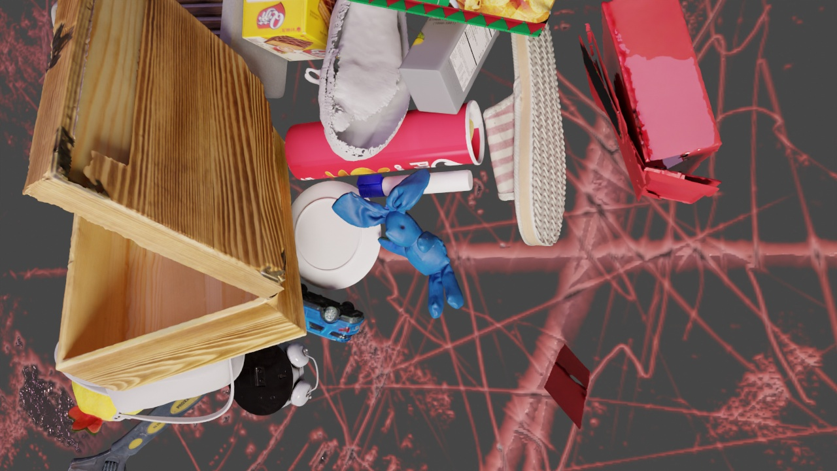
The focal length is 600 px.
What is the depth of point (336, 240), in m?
0.734
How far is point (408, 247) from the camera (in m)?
0.632
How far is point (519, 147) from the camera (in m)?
0.590
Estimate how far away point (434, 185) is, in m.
0.682
